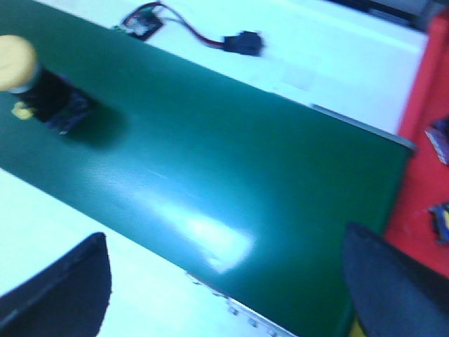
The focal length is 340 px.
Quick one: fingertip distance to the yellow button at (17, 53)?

I'd put it at 187 millimeters.

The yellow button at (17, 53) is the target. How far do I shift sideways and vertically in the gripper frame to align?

Move the gripper 128 millimeters to the left and 58 millimeters up.

